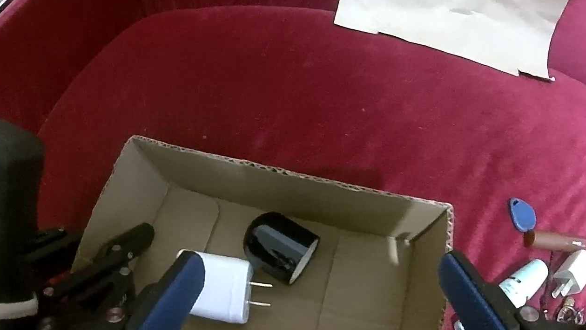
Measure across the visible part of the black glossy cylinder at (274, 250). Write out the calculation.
Real size ≈ 3.6 cm
Edge pixels: (263, 271), (292, 220)
Size in pixels = sqrt((292 - 263)^2 + (271 - 220)^2) = 59 px
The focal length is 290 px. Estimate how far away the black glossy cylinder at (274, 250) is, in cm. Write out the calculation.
Distance from the camera = focal length * real size / size in pixels = 290 * 3.6 / 59 = 17.7 cm
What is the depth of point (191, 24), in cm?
34.5
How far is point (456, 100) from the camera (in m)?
0.268
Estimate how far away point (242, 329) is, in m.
0.168
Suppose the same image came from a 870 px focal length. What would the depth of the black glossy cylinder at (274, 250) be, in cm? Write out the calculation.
Distance from the camera = focal length * real size / size in pixels = 870 * 3.6 / 59 = 53.1 cm
